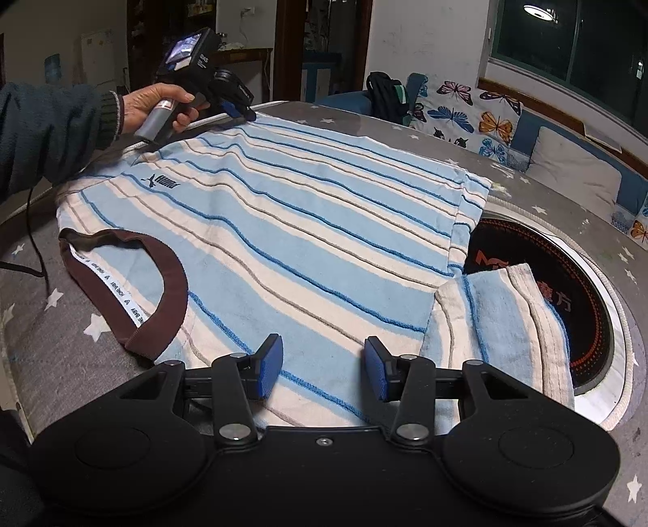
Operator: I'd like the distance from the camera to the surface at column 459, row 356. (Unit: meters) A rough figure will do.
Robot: 0.16 m.
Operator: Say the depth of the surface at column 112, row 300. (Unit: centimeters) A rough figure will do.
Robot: 18 cm.
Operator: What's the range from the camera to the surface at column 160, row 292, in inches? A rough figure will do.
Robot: 7 in.
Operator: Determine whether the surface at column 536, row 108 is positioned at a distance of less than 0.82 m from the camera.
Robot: No.
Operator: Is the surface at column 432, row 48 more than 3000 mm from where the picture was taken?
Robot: No.
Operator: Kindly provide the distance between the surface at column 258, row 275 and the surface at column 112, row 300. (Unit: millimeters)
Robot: 112 mm.
